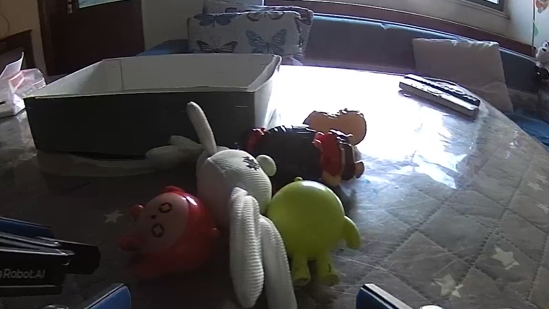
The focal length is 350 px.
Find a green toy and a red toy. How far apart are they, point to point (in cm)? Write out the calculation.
Green toy: at (309, 220), depth: about 19.8 cm
Red toy: at (173, 234), depth: about 18.6 cm
Offset across the image: about 7.5 cm
Depth offset = 19.8 - 18.6 = 1.2 cm
Total distance = sqrt(offset across the image^2 + depth offset^2) = sqrt(7.5^2 + 1.2^2) = 7.6 cm
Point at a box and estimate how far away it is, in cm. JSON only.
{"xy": [149, 122], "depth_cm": 32.7}
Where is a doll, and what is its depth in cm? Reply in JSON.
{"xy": [304, 150], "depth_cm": 26.4}
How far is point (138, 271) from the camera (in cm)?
20.6
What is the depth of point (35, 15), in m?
2.004
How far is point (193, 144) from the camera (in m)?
0.306
